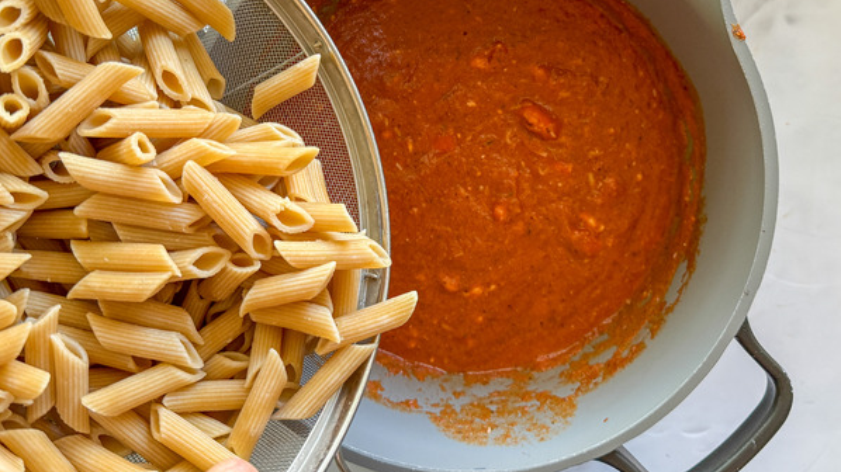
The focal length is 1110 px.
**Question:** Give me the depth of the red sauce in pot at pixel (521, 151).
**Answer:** roughly 53.3 cm

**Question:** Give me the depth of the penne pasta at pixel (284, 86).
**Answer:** roughly 43.9 cm

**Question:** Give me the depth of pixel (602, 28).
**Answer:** roughly 54.5 cm

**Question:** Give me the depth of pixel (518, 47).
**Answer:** roughly 54.1 cm

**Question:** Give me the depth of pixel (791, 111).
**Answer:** roughly 56.2 cm

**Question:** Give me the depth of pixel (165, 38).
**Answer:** roughly 42.6 cm

